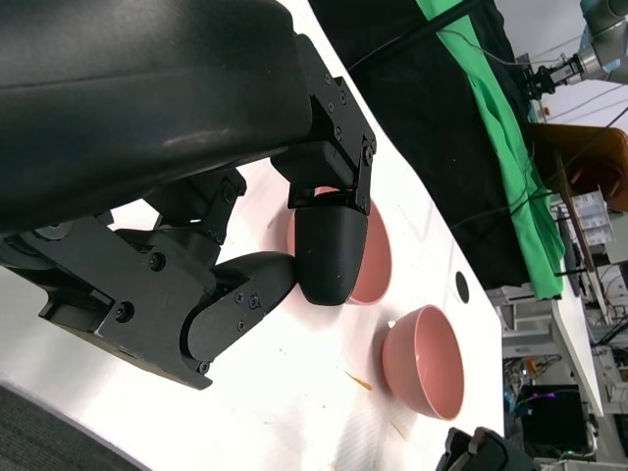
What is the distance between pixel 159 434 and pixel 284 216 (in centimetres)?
20.4

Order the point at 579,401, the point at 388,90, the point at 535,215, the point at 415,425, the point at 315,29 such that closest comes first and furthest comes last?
the point at 415,425 < the point at 315,29 < the point at 388,90 < the point at 535,215 < the point at 579,401

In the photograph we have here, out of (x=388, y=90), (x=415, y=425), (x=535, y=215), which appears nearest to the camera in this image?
(x=415, y=425)

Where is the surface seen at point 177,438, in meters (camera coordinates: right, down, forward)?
(-0.085, 0.121, 0.230)

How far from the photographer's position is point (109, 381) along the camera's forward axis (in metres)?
0.210

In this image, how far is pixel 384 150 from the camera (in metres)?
0.581

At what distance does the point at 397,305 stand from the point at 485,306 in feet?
1.213

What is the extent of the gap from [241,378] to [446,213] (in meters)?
0.813

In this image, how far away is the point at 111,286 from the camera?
0.250 ft

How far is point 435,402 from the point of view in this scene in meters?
0.449

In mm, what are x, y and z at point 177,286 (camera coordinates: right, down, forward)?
(-33, 12, 91)

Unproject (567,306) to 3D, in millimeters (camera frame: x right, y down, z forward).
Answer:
(878, 252, 1362)

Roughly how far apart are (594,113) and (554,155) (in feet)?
1.744

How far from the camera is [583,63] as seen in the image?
109.1 centimetres

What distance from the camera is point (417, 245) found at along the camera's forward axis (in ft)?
1.936

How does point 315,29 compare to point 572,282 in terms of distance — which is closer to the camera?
point 315,29

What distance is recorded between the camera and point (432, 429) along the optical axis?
0.473 meters

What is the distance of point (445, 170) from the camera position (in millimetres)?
896

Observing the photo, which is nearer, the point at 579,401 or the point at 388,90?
the point at 388,90

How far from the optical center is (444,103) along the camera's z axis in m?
0.779

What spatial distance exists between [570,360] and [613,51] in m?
0.988

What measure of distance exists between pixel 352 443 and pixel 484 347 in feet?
1.480

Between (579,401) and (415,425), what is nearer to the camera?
(415,425)
